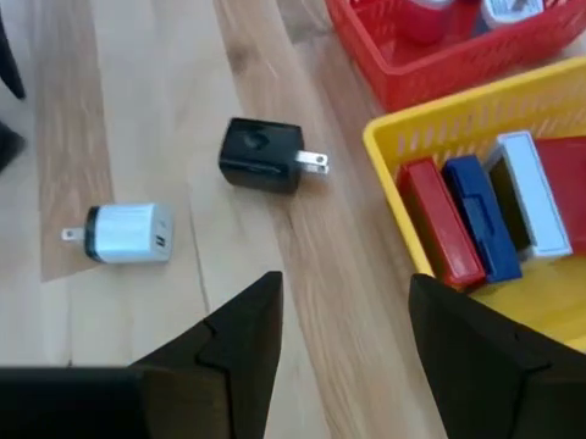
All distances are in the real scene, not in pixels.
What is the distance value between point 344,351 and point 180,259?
0.102 m

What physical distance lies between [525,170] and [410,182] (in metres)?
0.052

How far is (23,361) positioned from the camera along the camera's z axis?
0.698ft

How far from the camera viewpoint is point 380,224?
21.6 cm

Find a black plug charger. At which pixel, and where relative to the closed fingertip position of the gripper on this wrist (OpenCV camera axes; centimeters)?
[261, 154], offset (-3.1, -5.2, 9.5)

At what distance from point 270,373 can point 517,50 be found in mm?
216

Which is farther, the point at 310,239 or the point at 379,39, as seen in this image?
the point at 379,39

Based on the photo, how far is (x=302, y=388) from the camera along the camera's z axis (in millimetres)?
192

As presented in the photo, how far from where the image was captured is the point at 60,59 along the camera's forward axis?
284 millimetres

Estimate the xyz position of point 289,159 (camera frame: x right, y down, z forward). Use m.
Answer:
(-0.001, -0.031, 0.202)

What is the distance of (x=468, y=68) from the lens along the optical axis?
0.672 feet

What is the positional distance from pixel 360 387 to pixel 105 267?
152 millimetres

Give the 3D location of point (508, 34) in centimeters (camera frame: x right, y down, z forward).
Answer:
(10.4, -8.9, 18.6)

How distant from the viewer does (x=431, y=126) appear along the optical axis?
0.181 metres

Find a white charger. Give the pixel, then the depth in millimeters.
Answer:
(128, 232), 200 millimeters

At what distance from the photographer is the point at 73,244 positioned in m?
0.234

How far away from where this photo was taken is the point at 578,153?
19.4 centimetres

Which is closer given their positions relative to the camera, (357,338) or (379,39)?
(357,338)

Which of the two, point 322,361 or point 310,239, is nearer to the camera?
point 322,361
